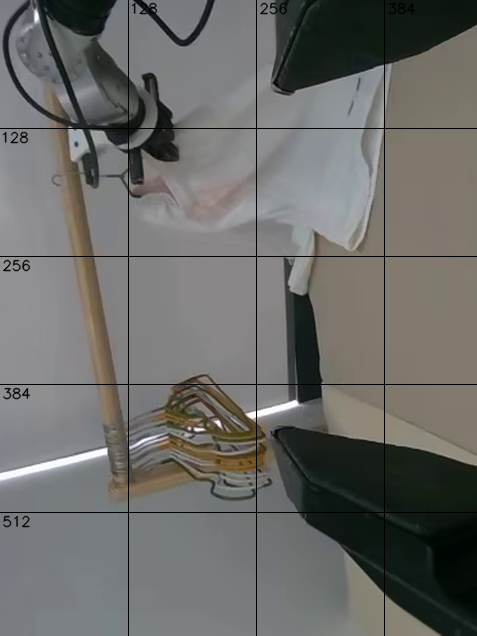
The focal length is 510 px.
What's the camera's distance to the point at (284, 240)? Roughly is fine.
~749 mm.
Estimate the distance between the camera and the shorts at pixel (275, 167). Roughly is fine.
~651 mm.
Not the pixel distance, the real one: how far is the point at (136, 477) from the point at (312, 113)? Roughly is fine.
~537 mm.
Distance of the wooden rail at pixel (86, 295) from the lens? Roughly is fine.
~718 mm.
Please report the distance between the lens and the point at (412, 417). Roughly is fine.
~528 mm.
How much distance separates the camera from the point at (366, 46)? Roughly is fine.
~87 mm.
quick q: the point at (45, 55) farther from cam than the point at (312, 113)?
No.
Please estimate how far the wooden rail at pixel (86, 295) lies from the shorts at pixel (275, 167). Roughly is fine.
~315 mm.
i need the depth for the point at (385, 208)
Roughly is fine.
~506 mm.
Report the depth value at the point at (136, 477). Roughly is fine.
~712 mm.
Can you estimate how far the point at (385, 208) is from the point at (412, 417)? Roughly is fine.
~221 mm.
